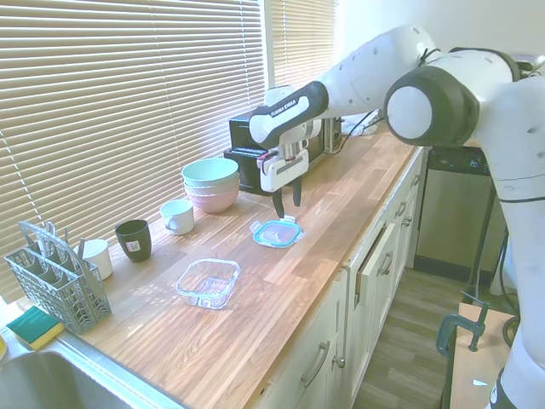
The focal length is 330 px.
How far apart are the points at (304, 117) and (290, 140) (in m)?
0.14
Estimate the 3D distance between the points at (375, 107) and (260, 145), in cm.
27.5
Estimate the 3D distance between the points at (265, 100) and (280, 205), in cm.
27.9
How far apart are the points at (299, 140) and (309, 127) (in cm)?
3.8
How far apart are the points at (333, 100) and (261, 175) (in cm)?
32.6
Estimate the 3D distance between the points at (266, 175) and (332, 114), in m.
0.28
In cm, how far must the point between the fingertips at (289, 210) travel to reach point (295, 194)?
5.2
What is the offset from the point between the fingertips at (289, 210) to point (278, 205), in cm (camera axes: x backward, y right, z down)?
5.4, -3.3, -1.3
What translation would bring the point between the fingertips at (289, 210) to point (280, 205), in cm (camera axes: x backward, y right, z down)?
6.0, -2.6, -1.3
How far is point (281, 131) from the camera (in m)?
0.69
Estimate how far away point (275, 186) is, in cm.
87.5
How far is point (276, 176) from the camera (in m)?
0.87
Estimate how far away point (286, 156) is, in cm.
87.4
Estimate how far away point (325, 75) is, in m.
0.59
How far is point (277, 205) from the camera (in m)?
0.93
